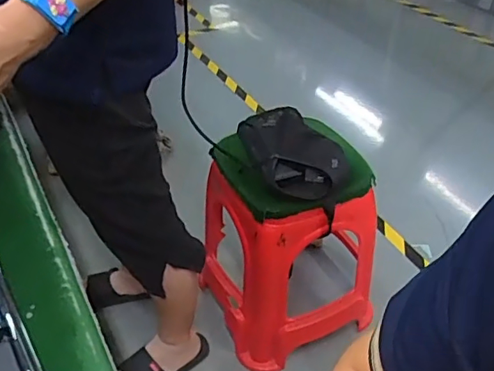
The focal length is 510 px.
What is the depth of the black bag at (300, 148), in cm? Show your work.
Opposite edges: (244, 119), (337, 195)
Actual size ~ 23.7 cm
Size in pixels = sqrt((337 - 244)**2 + (195 - 119)**2) = 120 px
Distance from the camera = focal length * actual size / size in pixels = 510 * 23.7 / 120 = 100.7 cm
